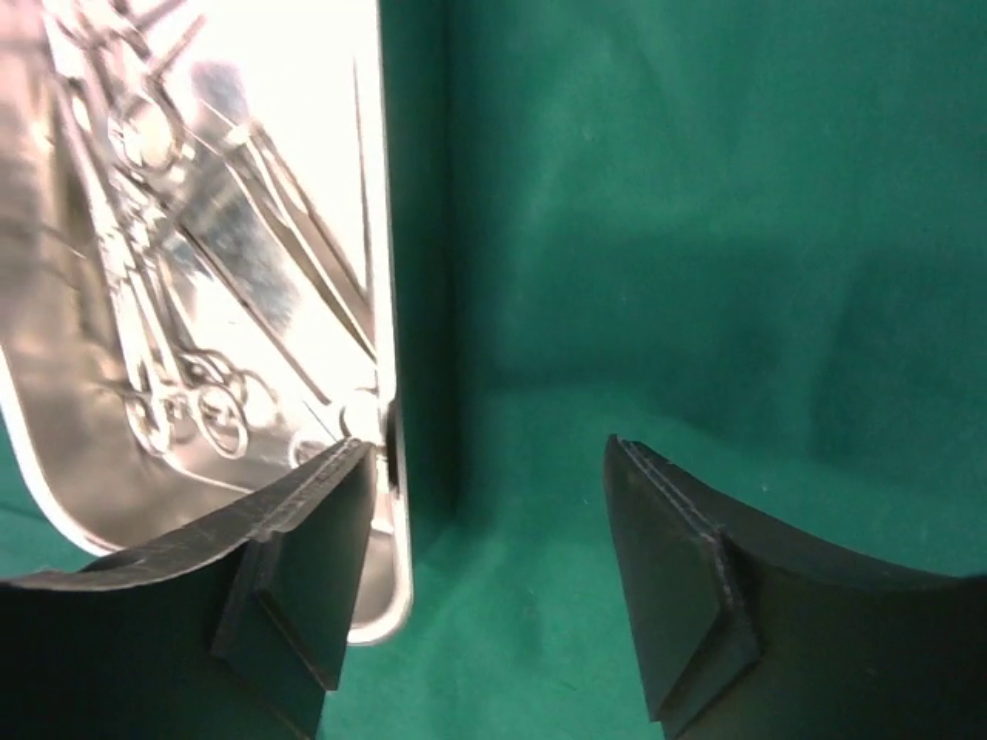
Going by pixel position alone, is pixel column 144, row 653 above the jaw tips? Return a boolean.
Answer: false
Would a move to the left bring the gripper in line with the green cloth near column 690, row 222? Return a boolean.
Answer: false
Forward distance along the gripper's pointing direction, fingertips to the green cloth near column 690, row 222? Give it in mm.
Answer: 35
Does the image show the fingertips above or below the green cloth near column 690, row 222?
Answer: below
